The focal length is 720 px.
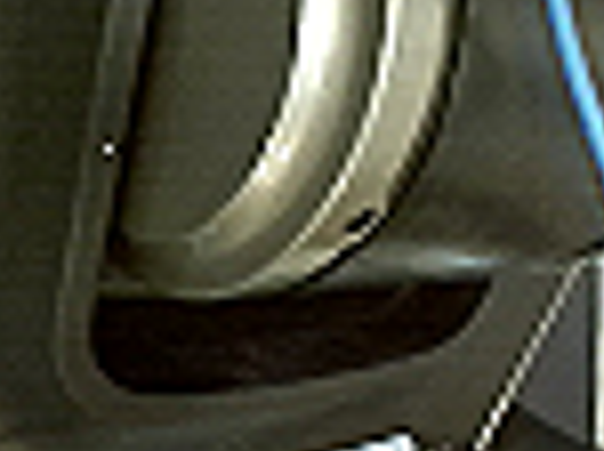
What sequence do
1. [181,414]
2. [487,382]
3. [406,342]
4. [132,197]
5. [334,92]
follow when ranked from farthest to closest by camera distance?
1. [487,382]
2. [406,342]
3. [181,414]
4. [132,197]
5. [334,92]

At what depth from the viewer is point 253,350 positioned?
25.9 cm

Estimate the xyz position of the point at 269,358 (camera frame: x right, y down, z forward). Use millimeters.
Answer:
(-12, 47, 257)

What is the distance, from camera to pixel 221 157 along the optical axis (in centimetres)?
15.4

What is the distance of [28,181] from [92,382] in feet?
0.188

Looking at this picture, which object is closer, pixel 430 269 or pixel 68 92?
pixel 68 92

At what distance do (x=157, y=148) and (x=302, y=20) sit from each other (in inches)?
1.89

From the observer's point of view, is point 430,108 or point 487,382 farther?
point 487,382

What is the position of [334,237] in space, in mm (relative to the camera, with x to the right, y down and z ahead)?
(6, 3, 156)

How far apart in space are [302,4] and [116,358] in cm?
12.1

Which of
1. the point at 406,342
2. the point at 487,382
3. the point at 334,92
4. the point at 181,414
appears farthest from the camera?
the point at 487,382

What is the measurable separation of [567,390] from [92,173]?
1.435 meters

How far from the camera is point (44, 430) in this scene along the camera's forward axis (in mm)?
203

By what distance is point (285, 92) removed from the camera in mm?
142

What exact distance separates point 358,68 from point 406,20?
0.038 feet

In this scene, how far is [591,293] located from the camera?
54.09 inches

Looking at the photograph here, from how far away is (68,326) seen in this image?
0.176 meters

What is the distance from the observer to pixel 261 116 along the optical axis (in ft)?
0.480

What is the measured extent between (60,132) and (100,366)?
69 millimetres

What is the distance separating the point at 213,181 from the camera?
0.155m

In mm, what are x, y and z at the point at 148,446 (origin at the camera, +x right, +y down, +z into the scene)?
(-51, 75, 236)

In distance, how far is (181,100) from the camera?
162mm

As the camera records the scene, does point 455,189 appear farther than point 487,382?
No
